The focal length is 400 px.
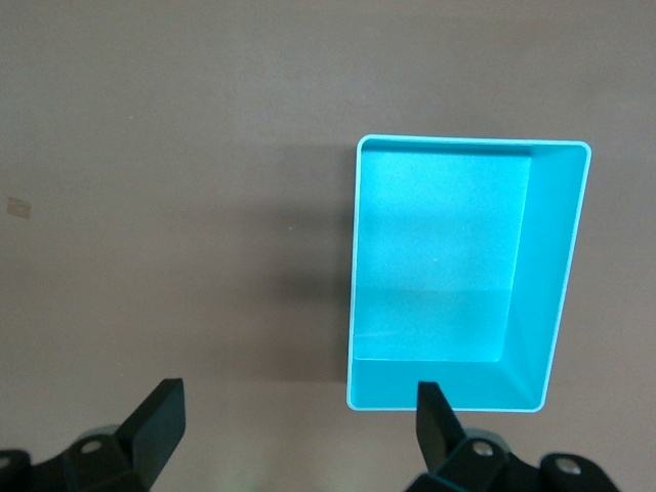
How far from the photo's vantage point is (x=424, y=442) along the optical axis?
135mm

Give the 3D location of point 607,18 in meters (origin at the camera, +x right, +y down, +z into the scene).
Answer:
(0.324, -0.268, 0.461)

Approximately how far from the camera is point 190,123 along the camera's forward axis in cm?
48.6

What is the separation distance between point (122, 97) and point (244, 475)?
57.0 centimetres

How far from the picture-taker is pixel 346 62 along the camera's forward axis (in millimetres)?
470

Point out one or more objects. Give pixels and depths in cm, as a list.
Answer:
- teal bin (542,308): 47.4 cm

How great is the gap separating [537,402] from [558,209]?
0.236 metres

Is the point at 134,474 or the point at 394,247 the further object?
the point at 394,247

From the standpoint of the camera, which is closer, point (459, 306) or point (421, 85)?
point (421, 85)

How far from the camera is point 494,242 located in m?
0.527

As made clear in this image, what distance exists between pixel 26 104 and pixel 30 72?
0.038 meters

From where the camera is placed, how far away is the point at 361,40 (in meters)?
0.464

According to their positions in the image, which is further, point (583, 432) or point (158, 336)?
point (583, 432)

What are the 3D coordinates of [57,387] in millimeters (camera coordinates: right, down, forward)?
(-400, 206, 576)

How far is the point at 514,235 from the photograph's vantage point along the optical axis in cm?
52.5

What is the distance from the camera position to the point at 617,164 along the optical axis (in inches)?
19.82

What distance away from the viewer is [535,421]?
60.0 centimetres

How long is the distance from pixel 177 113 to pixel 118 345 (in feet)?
1.097
